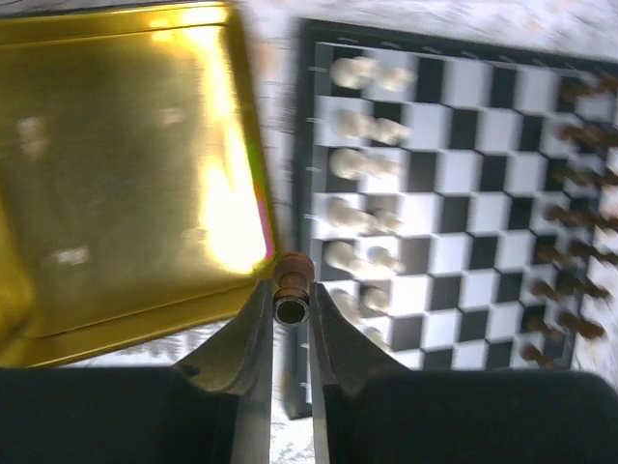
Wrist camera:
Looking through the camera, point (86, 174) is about 24.4 centimetres away.
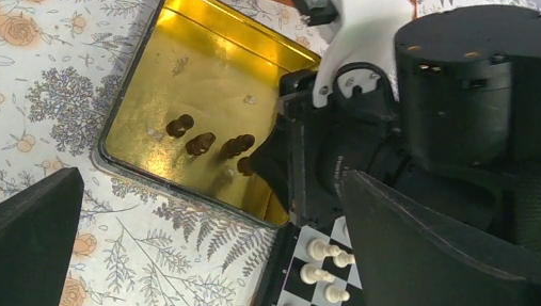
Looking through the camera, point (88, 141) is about 37.2 centimetres away.
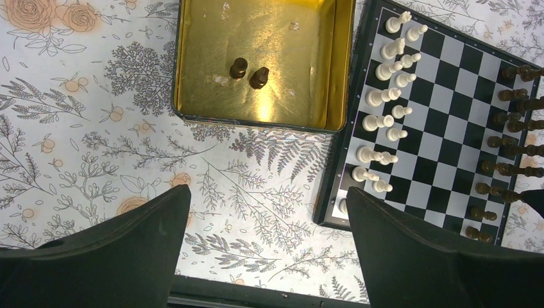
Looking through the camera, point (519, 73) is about 37.1 centimetres away.
